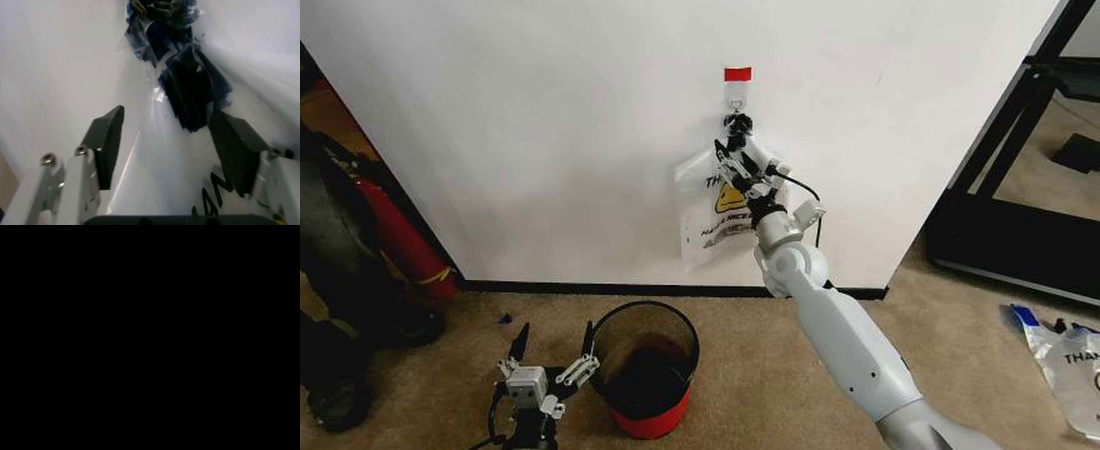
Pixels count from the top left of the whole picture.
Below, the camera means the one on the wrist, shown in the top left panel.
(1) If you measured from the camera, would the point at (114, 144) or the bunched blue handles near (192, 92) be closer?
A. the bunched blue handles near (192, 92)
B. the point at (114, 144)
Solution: B
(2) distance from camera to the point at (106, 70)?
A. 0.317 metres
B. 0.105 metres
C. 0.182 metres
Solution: C
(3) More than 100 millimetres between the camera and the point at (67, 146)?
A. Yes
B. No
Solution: A
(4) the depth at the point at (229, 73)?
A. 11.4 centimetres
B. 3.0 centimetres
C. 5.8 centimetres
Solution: A
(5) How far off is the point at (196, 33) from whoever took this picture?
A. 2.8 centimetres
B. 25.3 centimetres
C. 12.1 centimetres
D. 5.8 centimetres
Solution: C
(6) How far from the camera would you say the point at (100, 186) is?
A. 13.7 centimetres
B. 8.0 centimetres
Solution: B
